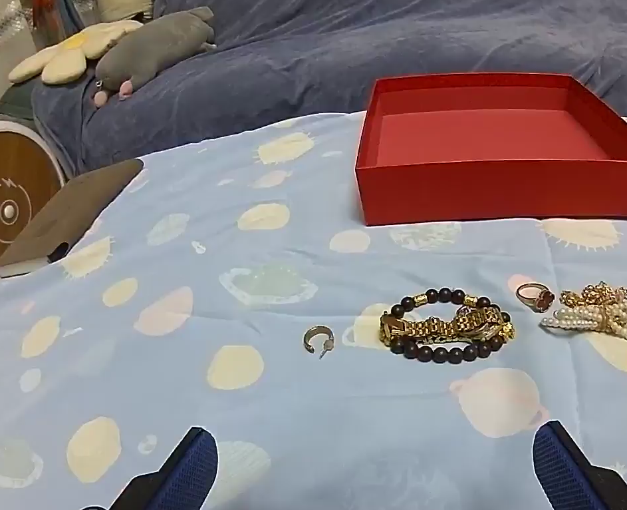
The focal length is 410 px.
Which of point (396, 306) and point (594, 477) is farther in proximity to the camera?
point (396, 306)

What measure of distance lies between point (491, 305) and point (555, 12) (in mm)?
1183

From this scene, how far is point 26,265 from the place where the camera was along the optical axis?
15.91 inches

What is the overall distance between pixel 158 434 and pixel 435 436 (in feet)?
0.490

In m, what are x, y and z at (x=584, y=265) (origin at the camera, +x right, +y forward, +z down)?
(0.176, 0.229, 0.002)

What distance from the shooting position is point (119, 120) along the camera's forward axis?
103.2 cm

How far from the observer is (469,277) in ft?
0.797

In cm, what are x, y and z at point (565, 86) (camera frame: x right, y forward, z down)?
(28.9, 40.2, -21.7)

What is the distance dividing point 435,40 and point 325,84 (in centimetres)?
26.7

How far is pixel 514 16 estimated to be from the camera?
0.933 m

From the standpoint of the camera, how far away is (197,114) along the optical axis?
97.5 centimetres

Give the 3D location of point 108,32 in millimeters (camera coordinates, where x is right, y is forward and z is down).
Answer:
(-687, 1081, -736)

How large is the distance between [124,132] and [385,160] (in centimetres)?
91.8

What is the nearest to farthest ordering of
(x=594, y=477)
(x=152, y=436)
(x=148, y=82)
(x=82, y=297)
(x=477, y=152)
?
(x=594, y=477) → (x=152, y=436) → (x=82, y=297) → (x=477, y=152) → (x=148, y=82)

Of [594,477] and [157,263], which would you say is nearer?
[594,477]

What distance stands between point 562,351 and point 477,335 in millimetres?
49

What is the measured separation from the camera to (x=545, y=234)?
10.28 inches

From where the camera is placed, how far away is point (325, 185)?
37.0cm

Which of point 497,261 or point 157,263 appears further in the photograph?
point 157,263

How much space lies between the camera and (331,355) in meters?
0.221

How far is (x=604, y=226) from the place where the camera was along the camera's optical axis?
254 millimetres

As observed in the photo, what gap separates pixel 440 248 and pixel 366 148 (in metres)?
0.114

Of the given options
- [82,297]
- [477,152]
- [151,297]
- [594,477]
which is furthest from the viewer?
[477,152]
